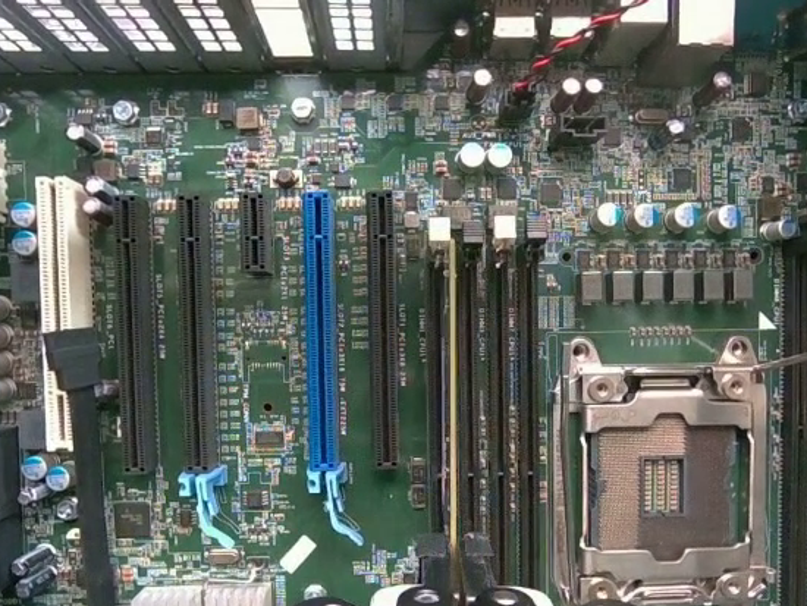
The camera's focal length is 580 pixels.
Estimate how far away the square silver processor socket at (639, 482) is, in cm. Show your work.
Actual span: about 7.7 cm
Endpoints: (552, 483), (766, 481)
Span in pixels = sqrt((766 - 552)^2 + (483 - 481)^2) = 214 px
Depth = focal length * actual span / span in pixels = 580 * 7.7 / 214 = 20.9 cm
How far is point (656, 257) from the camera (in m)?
0.200
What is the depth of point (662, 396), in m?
0.197
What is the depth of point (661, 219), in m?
0.200
